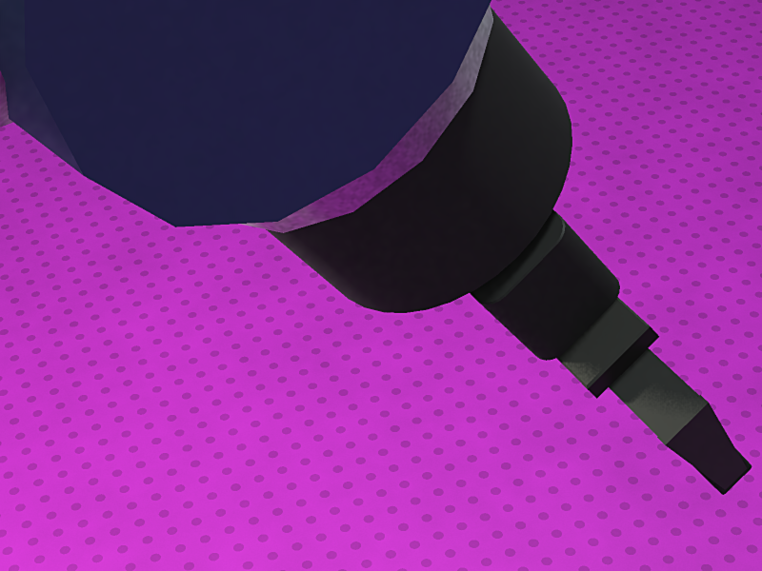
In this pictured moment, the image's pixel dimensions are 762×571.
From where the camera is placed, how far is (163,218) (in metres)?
0.24

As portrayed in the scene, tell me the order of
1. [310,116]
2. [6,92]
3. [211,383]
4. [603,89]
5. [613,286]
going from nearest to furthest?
[6,92]
[310,116]
[613,286]
[211,383]
[603,89]

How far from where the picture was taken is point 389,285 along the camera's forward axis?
12.66 inches

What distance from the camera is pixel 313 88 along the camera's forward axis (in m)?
0.25

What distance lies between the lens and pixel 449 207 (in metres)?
0.30

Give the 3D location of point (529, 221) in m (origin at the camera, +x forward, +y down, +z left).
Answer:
(0.319, -0.014, -0.032)

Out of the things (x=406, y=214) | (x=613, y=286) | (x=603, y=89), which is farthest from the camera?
(x=603, y=89)

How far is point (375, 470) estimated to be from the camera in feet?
2.97

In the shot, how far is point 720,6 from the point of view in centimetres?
132.3

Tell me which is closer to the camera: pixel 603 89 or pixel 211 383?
pixel 211 383

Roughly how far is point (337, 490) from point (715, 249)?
1.115 feet

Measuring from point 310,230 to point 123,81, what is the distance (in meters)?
0.09

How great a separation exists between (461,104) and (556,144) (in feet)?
0.13

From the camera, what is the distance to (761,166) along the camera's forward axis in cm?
113.0

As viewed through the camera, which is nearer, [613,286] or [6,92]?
[6,92]

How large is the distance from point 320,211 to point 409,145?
2.3 centimetres

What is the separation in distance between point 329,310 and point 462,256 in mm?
714

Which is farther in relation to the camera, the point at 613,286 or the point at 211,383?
the point at 211,383

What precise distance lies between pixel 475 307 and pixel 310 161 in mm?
765

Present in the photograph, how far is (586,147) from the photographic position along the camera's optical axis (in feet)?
3.81

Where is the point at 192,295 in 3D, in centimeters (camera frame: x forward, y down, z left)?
(104.8, 0.7, 13.2)

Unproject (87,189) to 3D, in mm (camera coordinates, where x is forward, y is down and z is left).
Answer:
(1157, -74, 227)

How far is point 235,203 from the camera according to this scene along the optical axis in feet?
0.83
